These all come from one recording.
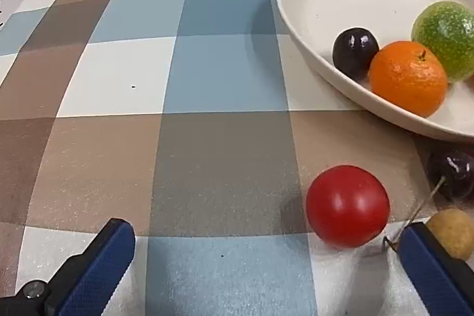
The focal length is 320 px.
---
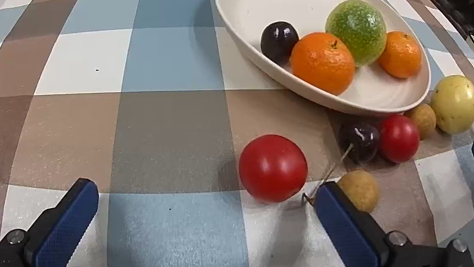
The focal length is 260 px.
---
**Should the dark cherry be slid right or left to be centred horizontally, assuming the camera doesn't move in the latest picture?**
Left

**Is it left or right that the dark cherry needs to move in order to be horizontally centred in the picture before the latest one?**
Left

